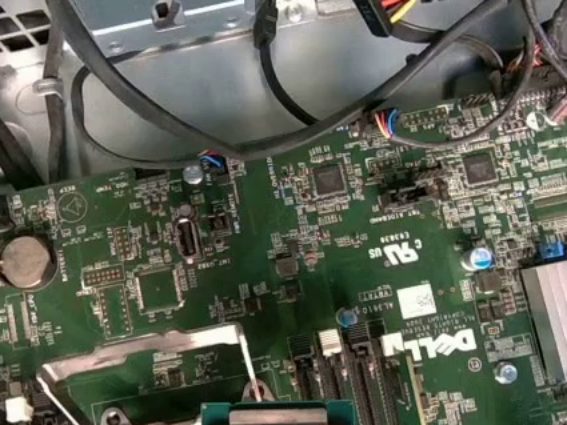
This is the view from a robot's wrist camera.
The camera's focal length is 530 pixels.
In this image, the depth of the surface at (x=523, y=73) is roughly 21 centimeters.
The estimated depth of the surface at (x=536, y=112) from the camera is 22 centimeters.
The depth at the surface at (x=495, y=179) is 21 centimeters.
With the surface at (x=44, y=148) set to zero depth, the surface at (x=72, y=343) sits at -3 centimeters.
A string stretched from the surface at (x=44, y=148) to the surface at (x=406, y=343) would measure 17 centimeters.
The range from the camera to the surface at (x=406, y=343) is 20 centimeters.
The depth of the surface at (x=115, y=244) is 20 centimeters.
